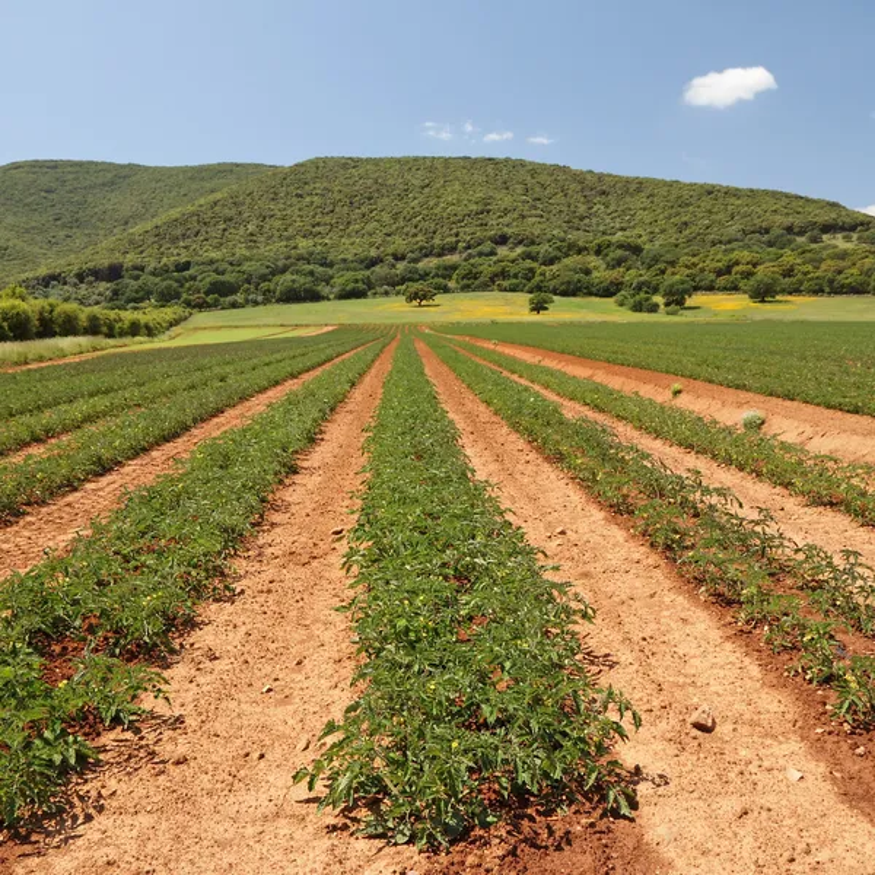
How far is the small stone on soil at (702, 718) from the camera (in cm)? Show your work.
Endpoints: (703, 706), (703, 733)
Actual size ≈ 21.0 cm
Size in pixels = 733 − 706 = 27 px
Focal length ≈ 570 px
Depth = focal length × actual size ÷ size in pixels = 570 × 21.0 ÷ 27 = 443.3 cm
